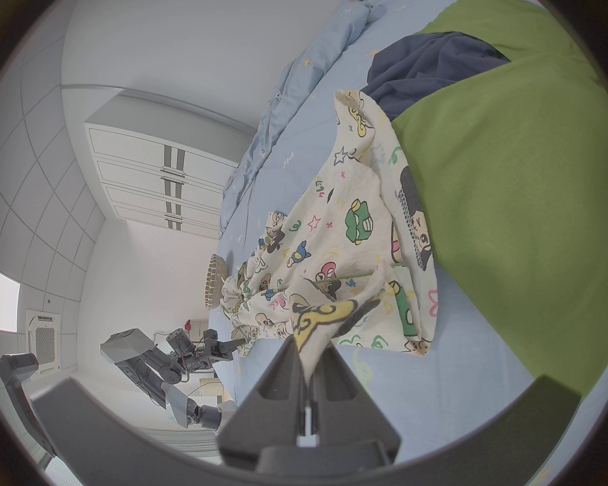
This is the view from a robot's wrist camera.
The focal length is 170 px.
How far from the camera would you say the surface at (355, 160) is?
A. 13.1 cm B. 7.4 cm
A
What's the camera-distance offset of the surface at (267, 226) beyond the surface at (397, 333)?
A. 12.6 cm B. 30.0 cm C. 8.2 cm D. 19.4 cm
B
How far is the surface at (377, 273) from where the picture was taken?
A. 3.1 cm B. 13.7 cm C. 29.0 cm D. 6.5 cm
B
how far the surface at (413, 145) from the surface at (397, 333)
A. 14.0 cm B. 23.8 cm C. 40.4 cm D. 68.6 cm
A
